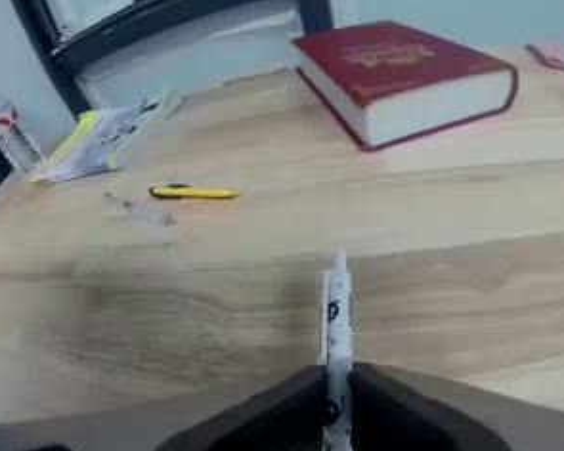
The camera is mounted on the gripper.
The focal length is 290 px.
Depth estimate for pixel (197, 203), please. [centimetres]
Approximately 26.4cm.
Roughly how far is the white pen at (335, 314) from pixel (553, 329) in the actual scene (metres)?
Around 0.117m.
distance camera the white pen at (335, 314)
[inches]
Roughly 4.8in.
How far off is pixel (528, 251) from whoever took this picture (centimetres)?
Around 13.5cm.
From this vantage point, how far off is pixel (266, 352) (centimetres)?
15.2cm, roughly.
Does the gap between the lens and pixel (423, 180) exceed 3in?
yes
